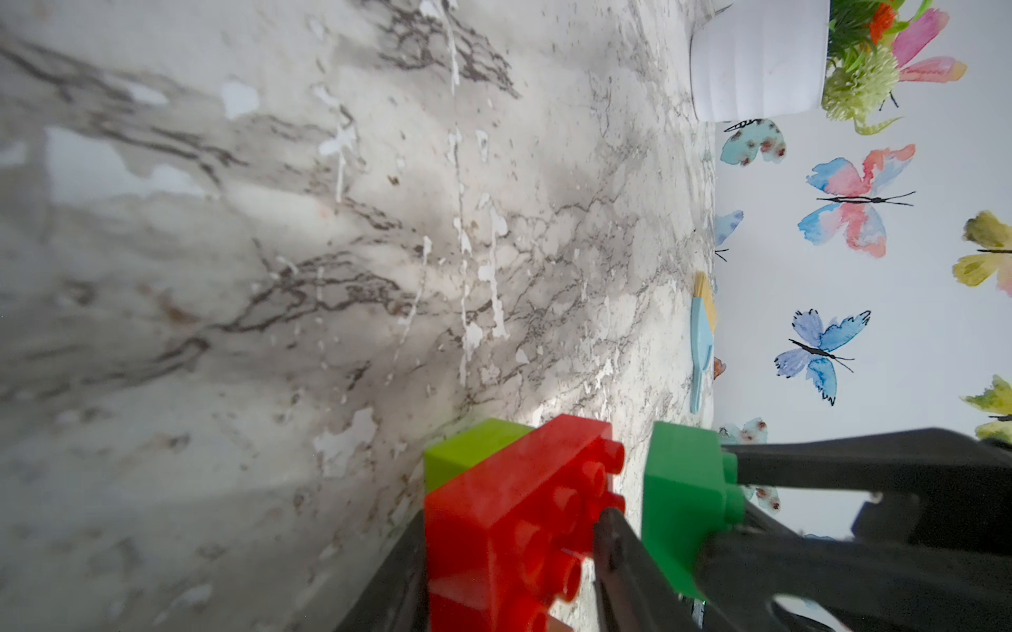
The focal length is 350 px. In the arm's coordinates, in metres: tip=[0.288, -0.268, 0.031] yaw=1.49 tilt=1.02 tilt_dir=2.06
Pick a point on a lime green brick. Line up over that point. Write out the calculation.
Lime green brick: pixel (451, 457)
Going straight down, the gripper lands at: (456, 501)
Error right in the picture ≈ -0.016 m
Error up in the picture ≈ 0.019 m
Picture right, in the arm's axes = (cos(yaw), sin(yaw)) = (cos(1.49), sin(1.49)) = (0.081, 0.997)
Picture up, in the arm's axes = (-sin(yaw), cos(yaw)) = (-0.997, 0.081)
Move = error right · picture right + error up · picture up = -0.016 · (0.081, 0.997) + 0.019 · (-0.997, 0.081) = (-0.020, -0.014) m
Target = tip + move = (0.288, -0.268) + (-0.020, -0.014) = (0.268, -0.282) m
Distance to move = √((-0.020)² + (-0.014)²) = 0.024 m
Already lined up (within 0.02 m)? 0.024 ≥ 0.02, so no
